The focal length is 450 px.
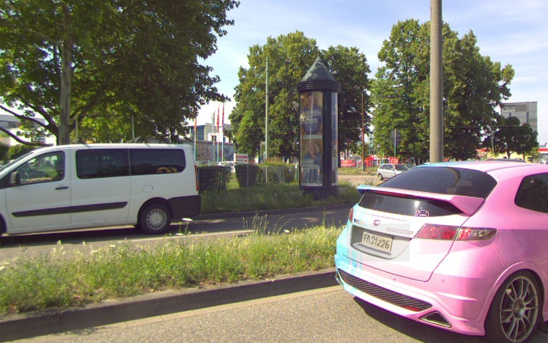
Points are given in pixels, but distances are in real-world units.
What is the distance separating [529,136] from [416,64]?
76.6 ft

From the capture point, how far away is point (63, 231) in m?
9.89

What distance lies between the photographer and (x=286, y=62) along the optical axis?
70743 mm

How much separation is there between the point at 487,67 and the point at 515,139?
1362cm

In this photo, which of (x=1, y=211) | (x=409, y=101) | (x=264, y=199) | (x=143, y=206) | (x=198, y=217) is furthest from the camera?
(x=409, y=101)

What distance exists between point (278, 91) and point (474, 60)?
29.8m

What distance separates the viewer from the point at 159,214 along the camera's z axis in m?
9.86

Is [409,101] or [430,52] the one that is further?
[409,101]

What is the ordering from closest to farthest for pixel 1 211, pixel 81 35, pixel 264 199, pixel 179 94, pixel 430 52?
pixel 430 52
pixel 1 211
pixel 81 35
pixel 264 199
pixel 179 94

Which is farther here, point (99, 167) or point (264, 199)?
point (264, 199)

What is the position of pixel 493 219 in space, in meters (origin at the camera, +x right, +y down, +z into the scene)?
(1.73, 0.37, 3.47)

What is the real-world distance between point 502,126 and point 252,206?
67485mm

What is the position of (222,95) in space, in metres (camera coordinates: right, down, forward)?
(-2.30, -3.28, 20.09)

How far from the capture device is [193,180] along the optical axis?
10.2 metres

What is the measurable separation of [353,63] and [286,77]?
1158cm

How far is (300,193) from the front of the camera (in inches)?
615

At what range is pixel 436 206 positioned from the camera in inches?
146

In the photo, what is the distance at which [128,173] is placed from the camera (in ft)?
31.2

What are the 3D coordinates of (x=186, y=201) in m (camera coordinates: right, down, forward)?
(-1.96, 0.63, 10.24)

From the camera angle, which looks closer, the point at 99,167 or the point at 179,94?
the point at 99,167

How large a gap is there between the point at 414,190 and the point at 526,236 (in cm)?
96

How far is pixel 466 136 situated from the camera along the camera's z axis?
225ft

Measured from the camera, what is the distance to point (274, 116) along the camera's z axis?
7481cm
